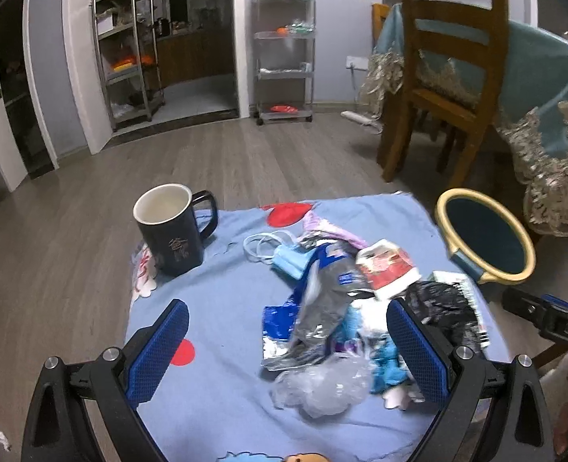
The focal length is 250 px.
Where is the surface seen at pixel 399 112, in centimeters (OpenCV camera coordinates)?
(44.2, -45.8, 80.2)

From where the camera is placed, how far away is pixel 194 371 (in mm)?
240

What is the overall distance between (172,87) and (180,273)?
3.291 m

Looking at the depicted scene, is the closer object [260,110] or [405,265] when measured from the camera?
[405,265]

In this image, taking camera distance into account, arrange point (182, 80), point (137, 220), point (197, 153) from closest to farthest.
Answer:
point (137, 220)
point (197, 153)
point (182, 80)

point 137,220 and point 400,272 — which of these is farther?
point 400,272

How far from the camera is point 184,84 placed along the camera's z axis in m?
2.679

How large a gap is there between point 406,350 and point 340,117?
5.527ft

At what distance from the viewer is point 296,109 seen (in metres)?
1.399

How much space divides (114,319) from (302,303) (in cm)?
58.6

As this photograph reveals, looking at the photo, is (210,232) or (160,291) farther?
(210,232)

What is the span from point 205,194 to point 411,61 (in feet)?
2.685

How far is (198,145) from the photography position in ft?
3.976

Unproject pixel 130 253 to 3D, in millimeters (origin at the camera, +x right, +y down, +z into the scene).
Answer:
(-493, 72, 683)

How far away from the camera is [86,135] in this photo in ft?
4.063

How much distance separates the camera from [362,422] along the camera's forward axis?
19.7 centimetres

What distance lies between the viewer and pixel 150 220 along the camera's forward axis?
29.6 centimetres

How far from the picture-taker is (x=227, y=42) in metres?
2.427

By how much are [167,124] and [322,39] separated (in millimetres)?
1223

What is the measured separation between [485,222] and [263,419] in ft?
2.033

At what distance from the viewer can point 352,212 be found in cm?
43.9

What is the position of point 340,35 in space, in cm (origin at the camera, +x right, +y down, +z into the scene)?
(35.8, -127.7, 120.7)

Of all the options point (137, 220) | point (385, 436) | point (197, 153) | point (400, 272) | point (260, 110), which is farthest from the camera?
point (260, 110)
